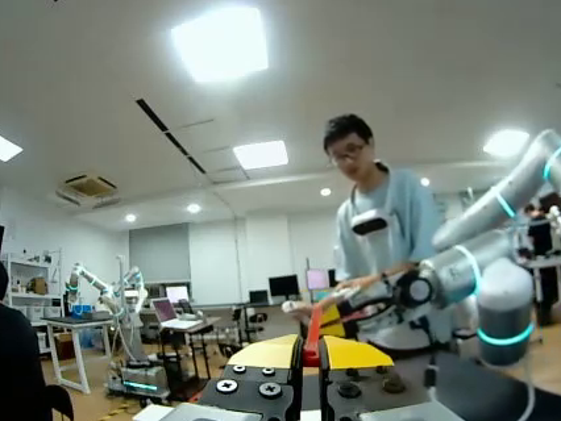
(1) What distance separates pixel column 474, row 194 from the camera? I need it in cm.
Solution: 469.3 centimetres
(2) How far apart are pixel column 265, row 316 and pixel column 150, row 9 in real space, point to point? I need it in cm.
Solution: 373.2 centimetres
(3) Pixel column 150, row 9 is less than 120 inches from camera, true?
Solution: Yes
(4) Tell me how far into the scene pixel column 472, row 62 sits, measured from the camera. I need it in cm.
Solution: 177.1 centimetres
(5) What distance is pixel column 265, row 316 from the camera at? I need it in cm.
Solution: 374.0 centimetres
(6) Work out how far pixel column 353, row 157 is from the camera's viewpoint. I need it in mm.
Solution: 892 millimetres
